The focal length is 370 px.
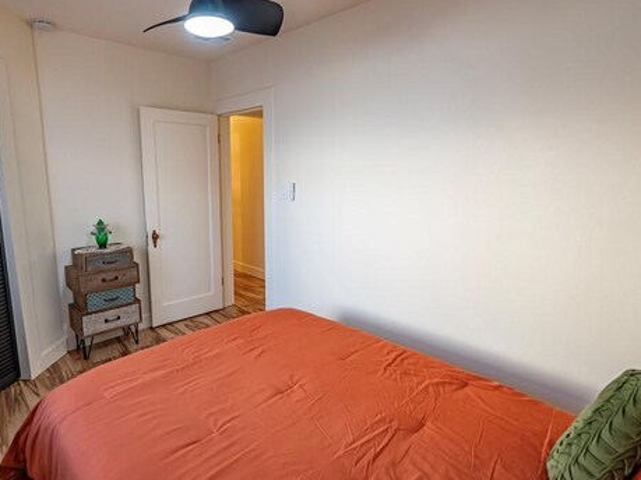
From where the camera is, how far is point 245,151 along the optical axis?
5123mm

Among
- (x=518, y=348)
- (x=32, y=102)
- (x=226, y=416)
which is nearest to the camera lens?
(x=226, y=416)

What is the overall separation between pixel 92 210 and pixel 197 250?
1.01m

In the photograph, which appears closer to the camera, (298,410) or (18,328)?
(298,410)

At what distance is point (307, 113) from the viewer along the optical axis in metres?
2.78

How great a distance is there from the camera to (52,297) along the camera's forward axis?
270cm

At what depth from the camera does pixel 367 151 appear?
2486mm

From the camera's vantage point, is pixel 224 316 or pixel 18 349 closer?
pixel 18 349

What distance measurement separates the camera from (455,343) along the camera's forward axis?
7.43ft

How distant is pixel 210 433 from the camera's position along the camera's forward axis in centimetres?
118

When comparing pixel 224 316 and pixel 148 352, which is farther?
pixel 224 316

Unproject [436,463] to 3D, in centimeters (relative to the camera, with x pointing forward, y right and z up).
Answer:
(113, 32, -64)

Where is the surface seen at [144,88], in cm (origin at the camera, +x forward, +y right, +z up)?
(310, -155, 132)

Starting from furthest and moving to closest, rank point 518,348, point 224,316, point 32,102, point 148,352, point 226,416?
point 224,316 → point 32,102 → point 518,348 → point 148,352 → point 226,416

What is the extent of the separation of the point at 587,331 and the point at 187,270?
3.02 meters

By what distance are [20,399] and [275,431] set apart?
210cm

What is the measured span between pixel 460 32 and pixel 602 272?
136cm

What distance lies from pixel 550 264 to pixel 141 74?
3273 mm

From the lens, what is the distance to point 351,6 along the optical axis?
2.42 meters

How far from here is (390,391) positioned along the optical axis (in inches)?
58.0

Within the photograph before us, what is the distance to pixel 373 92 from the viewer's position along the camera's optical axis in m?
2.41

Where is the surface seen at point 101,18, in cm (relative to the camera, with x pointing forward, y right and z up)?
(239, -151, 152)

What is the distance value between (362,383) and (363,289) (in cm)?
117
